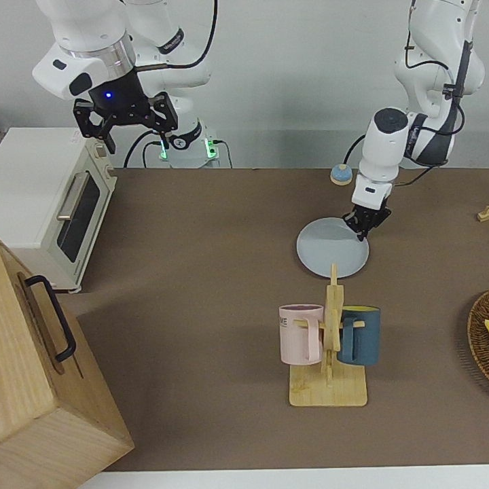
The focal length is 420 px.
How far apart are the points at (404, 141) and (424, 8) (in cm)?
26.3
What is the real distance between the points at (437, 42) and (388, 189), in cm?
30.8
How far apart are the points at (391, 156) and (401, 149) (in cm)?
2.6
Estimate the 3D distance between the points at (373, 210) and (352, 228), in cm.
8.0
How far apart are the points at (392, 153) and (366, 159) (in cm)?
6.2
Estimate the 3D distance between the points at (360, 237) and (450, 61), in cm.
45.2
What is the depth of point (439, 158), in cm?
89.7
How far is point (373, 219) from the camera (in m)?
1.032
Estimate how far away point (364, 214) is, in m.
1.009
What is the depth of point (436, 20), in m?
0.822
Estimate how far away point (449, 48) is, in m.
0.836
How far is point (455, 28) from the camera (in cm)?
82.7
